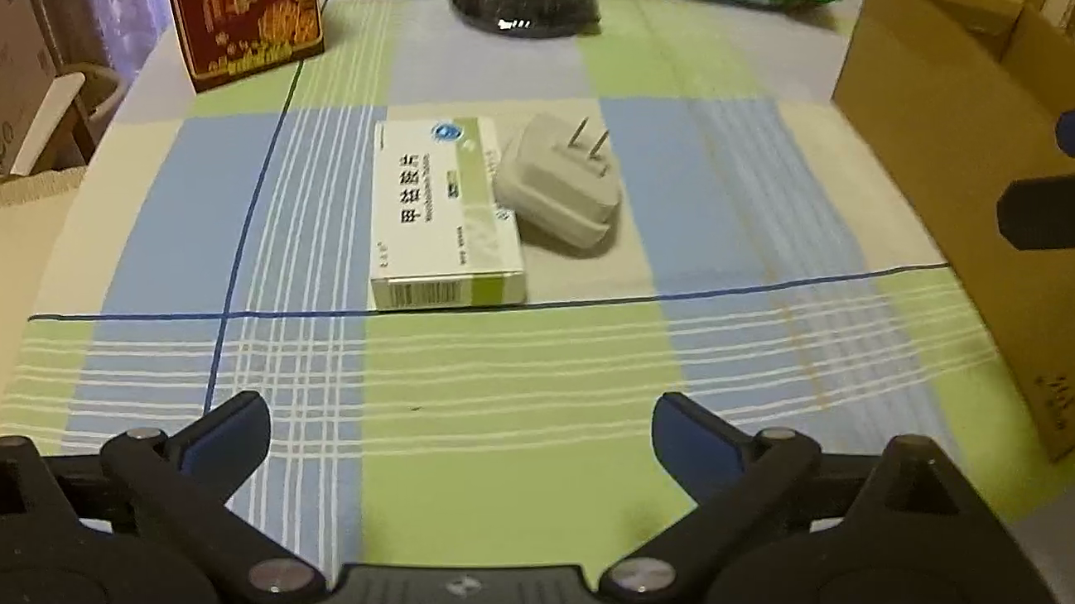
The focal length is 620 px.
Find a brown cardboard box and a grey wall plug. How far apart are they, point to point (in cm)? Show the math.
Brown cardboard box: at (975, 151), depth ≈ 27.6 cm
Grey wall plug: at (560, 192), depth ≈ 29.7 cm
Offset in the image plane ≈ 26.5 cm
Depth offset = 29.7 - 27.6 = 2.1 cm
Total distance = √(offset in the image plane² + depth offset²) = √(26.5² + 2.1²) = 26.6 cm
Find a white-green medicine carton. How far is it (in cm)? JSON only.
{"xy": [445, 216], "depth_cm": 30.3}
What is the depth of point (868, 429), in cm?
24.1
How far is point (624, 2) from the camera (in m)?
0.53
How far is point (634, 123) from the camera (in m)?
0.40
